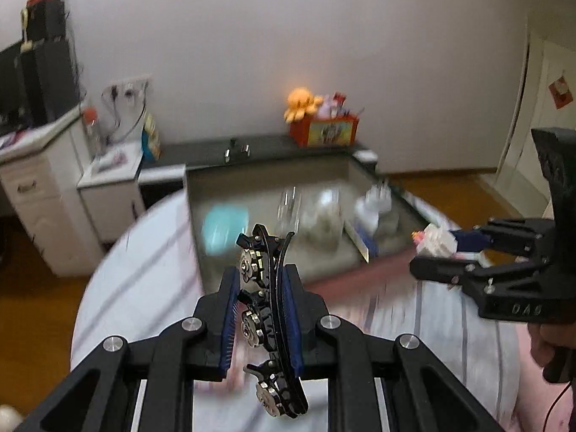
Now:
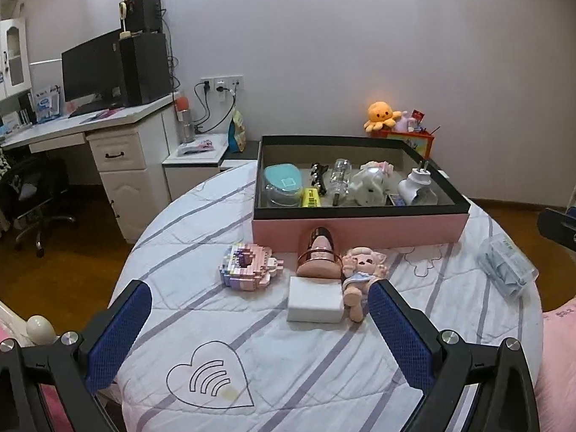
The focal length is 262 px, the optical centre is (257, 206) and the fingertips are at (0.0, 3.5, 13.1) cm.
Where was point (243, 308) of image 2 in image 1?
[225, 418]
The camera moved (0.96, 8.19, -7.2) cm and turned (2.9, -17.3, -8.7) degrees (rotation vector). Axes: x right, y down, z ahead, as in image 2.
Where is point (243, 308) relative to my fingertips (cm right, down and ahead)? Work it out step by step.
In image 1: (225, 418)
Lens distortion: too large to triangulate
Depth ≈ 23.2 cm
Right of the camera ≈ -1.3 cm
Down from the camera ≈ 9.6 cm
Offset = (right, down, depth) - fingertips = (-1.3, 9.6, 23.2) - (0.0, 3.5, 13.1) = (-1.3, 6.1, 10.1) cm
Would closing now pinch that exact spot? no
